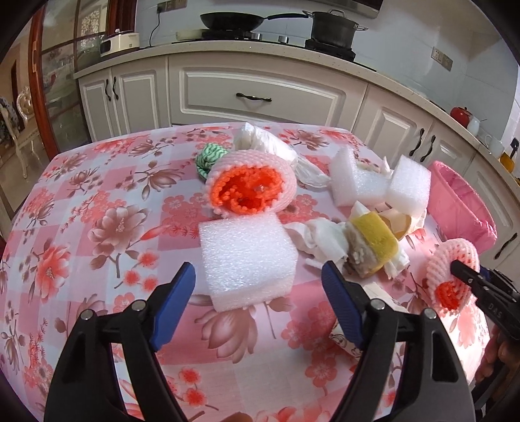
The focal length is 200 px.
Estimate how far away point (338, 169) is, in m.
0.25
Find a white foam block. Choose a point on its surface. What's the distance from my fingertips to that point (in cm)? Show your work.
Where the fingertips would meet: pixel (258, 265), depth ≈ 13.1 cm
White foam block: pixel (250, 257), depth ≈ 13.7 cm
Forward = object depth - fingertip depth = 13.7 - 13.1 = 0.6 cm
Right of the fingertips ≈ -0.6 cm
Down from the fingertips ≈ -0.4 cm
Straight-line distance = sqrt(forward^2 + right^2 + down^2) = sqrt(0.6^2 + (-0.6)^2 + (-0.4)^2) = 0.9 cm
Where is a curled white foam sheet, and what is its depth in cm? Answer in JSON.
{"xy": [353, 183], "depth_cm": 22.1}
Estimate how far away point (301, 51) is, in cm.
45.3
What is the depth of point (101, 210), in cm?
20.8
